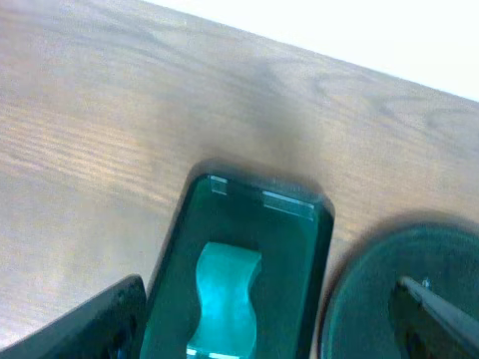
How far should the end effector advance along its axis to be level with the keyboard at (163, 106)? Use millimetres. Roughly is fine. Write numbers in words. Can't see any keyboard
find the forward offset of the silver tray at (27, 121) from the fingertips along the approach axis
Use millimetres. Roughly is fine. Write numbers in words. Not in this picture
How far does the hand have to reach forward to get level with the rectangular tray at (266, 334)? Use millimetres. Roughly is fine. Write numbers in words. One hundred eighty-six millimetres
